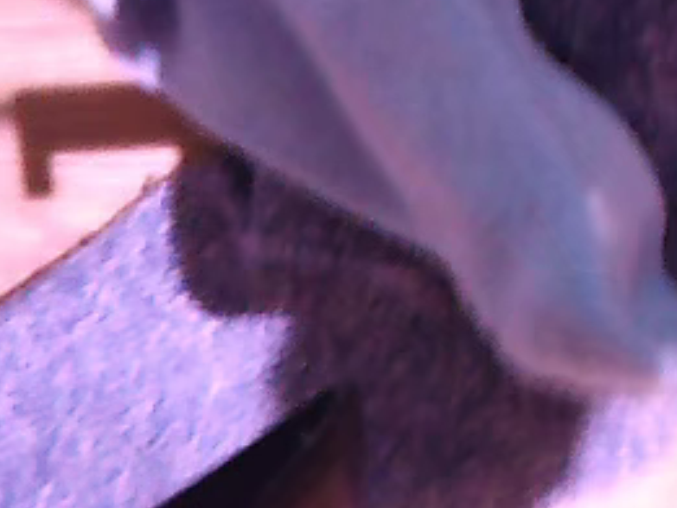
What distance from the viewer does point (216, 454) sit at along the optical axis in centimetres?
21.3

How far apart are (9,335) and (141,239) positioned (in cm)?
2.8

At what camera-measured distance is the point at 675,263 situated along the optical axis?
0.19m

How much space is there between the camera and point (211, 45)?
19.8 cm

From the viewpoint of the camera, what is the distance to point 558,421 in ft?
0.68

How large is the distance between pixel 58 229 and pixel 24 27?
0.03 metres

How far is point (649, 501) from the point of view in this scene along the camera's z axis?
0.21m

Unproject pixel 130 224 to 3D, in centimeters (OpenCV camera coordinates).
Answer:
(-3.5, -0.5, 21.0)

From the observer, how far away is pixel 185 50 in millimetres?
200

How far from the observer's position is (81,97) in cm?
20.5

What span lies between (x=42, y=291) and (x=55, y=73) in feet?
0.12

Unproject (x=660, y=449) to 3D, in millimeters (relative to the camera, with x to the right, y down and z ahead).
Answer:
(58, 36, 209)

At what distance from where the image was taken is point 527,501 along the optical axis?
0.692 feet

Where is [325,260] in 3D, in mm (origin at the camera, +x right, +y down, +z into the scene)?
(-2, 1, 206)

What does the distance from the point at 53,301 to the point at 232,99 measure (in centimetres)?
4.8

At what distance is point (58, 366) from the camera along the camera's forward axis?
8.46 inches

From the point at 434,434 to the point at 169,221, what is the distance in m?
0.06

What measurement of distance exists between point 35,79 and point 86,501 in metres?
0.07
